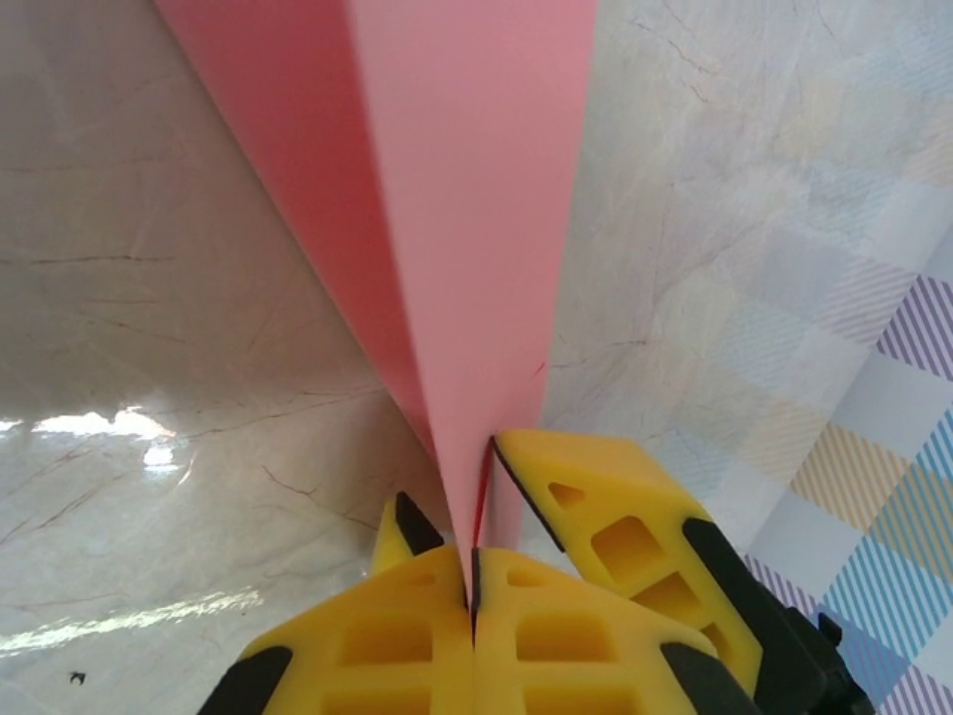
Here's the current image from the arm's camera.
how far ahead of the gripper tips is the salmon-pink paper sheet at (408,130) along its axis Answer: About 3.8 centimeters along the axis.
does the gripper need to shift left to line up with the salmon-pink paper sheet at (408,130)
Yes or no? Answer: yes
